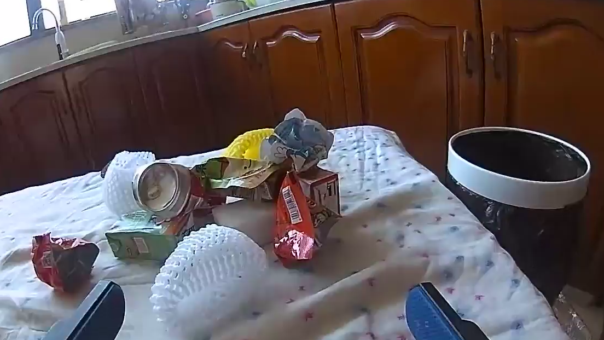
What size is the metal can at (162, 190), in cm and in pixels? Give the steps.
True span ≈ 5.5 cm
Opposite edges: (162, 161), (162, 220)
Apparent span = 220 - 161 = 59 px
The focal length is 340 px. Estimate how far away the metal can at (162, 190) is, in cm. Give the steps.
Distance from the camera = focal length · true span / apparent span = 340 · 5.5 / 59 = 31.7 cm
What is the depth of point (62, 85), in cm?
125.9
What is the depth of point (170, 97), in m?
1.560
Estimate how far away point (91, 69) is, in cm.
131.6
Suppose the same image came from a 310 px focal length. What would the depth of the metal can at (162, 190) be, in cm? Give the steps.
Distance from the camera = focal length · true span / apparent span = 310 · 5.5 / 59 = 28.9 cm
